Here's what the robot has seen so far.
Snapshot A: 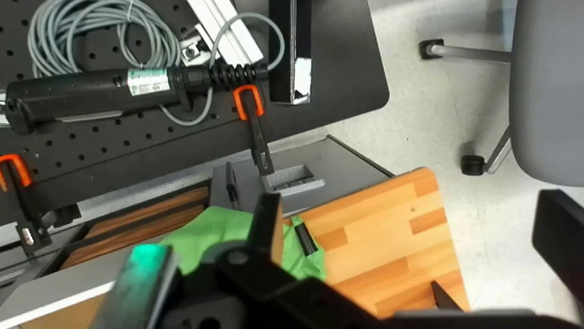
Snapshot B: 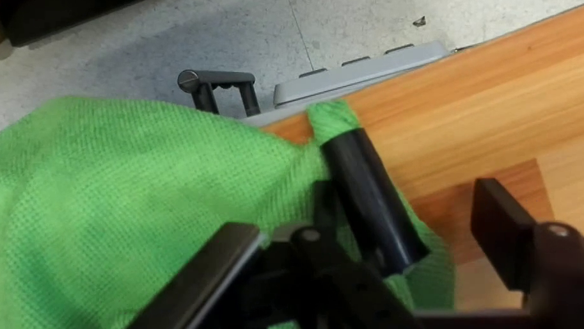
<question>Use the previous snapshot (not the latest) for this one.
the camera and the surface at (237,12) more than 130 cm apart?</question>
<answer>No</answer>
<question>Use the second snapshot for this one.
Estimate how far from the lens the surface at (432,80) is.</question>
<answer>Looks like 17.6 cm.</answer>
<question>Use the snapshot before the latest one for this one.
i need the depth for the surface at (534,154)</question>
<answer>I'd estimate 84.0 cm.</answer>
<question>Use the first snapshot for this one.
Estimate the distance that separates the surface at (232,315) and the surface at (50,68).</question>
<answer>Estimated: 50.4 cm.</answer>
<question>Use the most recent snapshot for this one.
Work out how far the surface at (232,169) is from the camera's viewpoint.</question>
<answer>Around 18.6 cm.</answer>
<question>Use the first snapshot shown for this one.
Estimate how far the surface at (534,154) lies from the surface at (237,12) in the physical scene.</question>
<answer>Roughly 61.0 cm in a straight line.</answer>
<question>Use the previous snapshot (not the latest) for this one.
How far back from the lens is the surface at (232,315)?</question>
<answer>It's about 11.6 cm away.</answer>
